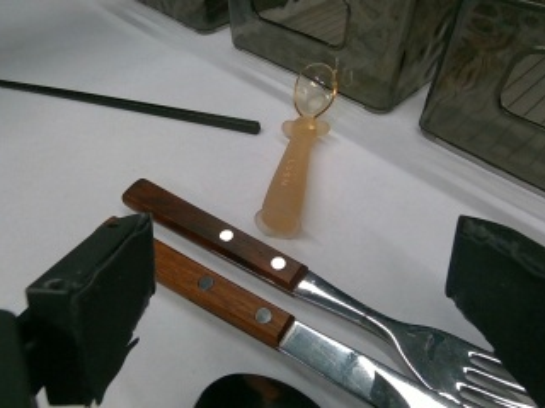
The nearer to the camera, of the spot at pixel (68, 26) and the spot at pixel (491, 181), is the spot at pixel (491, 181).
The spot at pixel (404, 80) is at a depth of 222 millimeters.
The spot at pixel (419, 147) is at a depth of 209 millimeters.
